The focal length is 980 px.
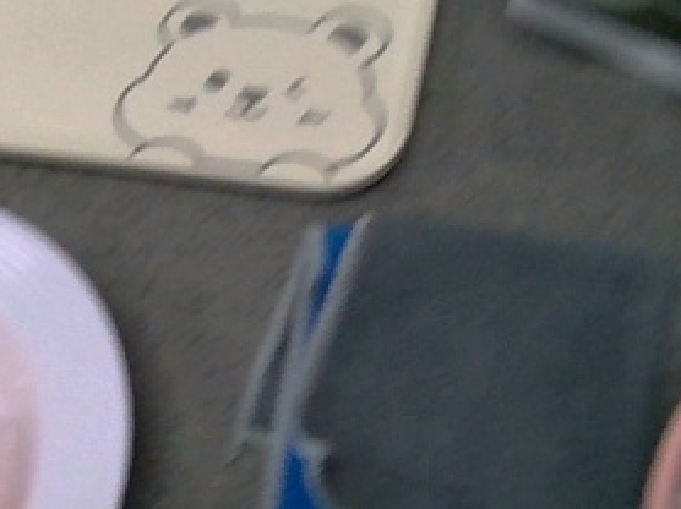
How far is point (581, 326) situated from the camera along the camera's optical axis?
1.122 feet

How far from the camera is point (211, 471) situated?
0.328m

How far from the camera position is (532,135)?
0.414 metres

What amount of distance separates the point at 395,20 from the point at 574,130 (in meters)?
0.096

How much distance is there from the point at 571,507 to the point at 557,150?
0.160 meters

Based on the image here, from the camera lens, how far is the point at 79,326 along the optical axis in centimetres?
32.4

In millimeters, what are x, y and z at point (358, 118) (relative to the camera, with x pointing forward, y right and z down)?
(417, 7, -57)

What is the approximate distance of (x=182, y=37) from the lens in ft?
1.471

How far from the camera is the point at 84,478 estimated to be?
11.51 inches

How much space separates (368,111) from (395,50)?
38mm

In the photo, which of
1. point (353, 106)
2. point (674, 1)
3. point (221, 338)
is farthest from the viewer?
point (353, 106)

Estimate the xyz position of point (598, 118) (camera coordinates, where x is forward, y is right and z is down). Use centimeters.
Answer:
(41.9, 10.4, -5.5)

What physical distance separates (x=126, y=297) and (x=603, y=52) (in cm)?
23.1

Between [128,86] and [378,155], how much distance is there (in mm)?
118

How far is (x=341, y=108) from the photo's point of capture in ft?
1.382

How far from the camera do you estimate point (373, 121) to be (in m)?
0.416

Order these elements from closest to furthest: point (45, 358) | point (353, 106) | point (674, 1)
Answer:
point (45, 358)
point (674, 1)
point (353, 106)

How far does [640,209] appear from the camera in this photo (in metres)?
0.391

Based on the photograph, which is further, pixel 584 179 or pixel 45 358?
pixel 584 179

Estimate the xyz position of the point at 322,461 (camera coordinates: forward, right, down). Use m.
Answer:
(0.308, -0.006, 0.066)

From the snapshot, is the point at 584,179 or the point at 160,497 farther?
the point at 584,179

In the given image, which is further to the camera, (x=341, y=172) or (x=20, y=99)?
(x=20, y=99)

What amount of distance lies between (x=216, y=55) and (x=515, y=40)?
0.433ft
